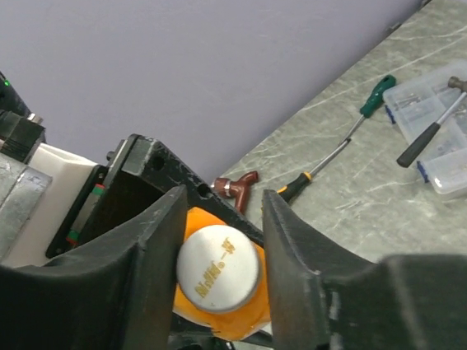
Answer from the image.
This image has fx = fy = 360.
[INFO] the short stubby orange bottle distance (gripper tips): 1.6 in.
